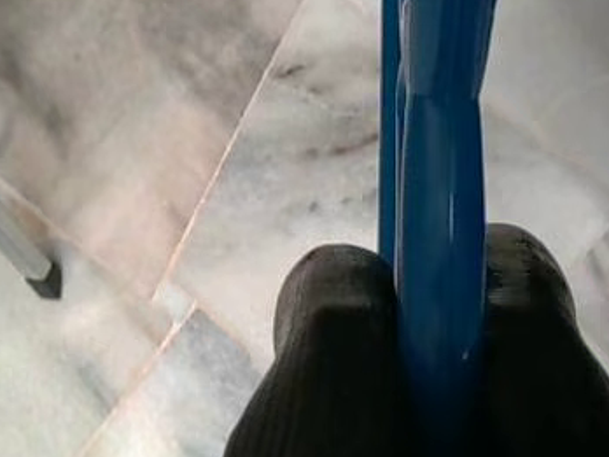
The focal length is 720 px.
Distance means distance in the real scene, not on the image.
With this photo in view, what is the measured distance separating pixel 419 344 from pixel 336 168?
585 mm

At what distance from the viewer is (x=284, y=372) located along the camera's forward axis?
6.5 cm

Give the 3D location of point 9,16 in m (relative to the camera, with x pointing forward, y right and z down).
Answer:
(0.733, -0.293, -0.211)

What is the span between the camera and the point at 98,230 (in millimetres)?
706

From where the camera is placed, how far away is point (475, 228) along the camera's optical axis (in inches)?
2.61

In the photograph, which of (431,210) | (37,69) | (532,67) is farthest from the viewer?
(37,69)

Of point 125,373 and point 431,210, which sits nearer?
point 431,210

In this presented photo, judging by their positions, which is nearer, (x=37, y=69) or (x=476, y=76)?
(x=476, y=76)

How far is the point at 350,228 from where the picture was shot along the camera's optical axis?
2.106 ft

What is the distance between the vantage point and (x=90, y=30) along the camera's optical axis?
0.711 metres

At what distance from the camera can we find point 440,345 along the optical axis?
0.212 feet

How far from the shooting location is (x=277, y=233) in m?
0.660

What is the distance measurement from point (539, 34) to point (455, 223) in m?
0.595

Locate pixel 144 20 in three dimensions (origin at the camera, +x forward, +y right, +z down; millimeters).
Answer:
(696, -152, -200)

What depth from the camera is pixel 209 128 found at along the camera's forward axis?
67.8 cm

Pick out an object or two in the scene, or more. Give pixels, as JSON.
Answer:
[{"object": "blue hanger", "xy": [436, 165]}]

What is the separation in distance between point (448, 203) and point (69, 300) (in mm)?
696
